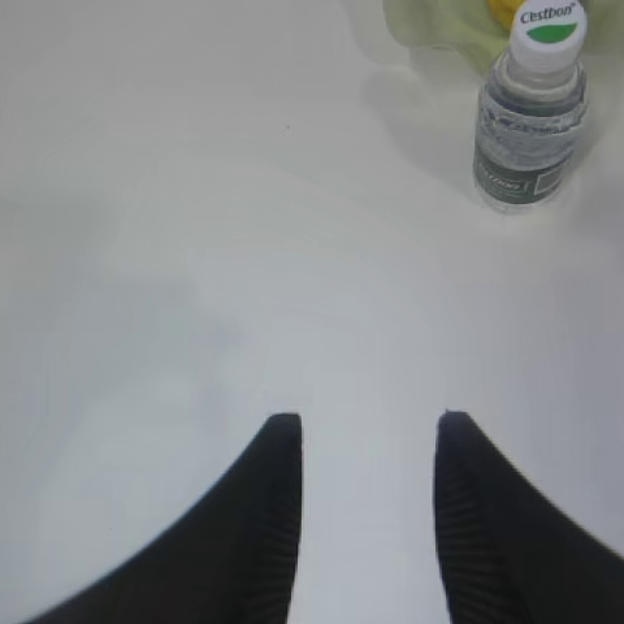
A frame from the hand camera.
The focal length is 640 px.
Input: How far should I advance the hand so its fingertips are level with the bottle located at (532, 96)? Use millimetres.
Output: About 225 mm, forward only.
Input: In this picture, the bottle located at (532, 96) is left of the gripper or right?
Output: Should be right.
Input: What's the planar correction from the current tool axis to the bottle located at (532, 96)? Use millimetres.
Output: You'd move 83 mm right and 49 mm up.
